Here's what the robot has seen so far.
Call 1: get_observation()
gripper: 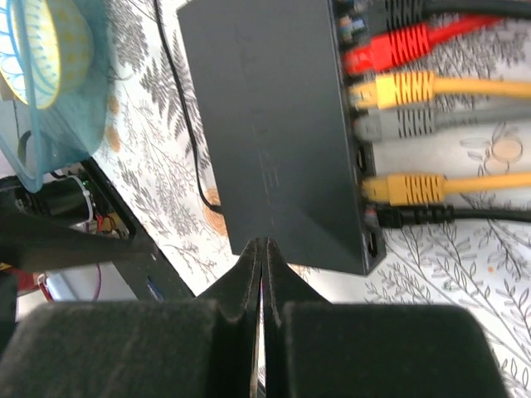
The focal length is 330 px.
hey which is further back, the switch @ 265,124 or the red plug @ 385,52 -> The switch, it's more distant.
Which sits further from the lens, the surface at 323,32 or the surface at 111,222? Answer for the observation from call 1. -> That would be the surface at 111,222.
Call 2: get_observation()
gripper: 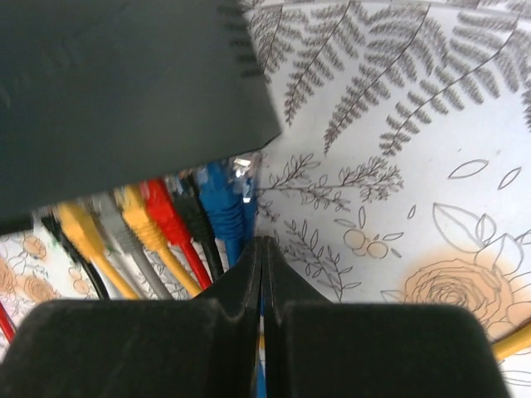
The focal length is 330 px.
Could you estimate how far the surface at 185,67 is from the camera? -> Around 10.2 centimetres.
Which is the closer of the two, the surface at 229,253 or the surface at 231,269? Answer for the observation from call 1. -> The surface at 231,269 is the nearer one.
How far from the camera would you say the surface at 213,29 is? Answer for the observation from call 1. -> It's about 17.8 centimetres away.
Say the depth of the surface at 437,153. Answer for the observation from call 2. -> 11.5 centimetres or so.
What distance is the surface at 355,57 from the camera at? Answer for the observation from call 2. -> I'd estimate 11.1 centimetres.
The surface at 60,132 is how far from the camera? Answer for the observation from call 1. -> 31.8 centimetres from the camera.
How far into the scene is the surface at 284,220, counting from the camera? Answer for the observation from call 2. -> Estimated at 14.5 centimetres.
